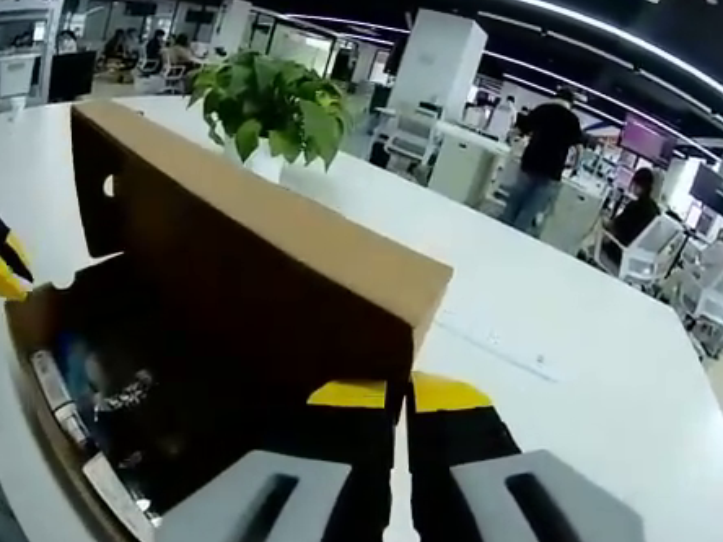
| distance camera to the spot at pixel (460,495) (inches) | 2.1 |
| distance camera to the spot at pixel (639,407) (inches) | 15.0 |
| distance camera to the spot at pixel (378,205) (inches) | 33.1 |
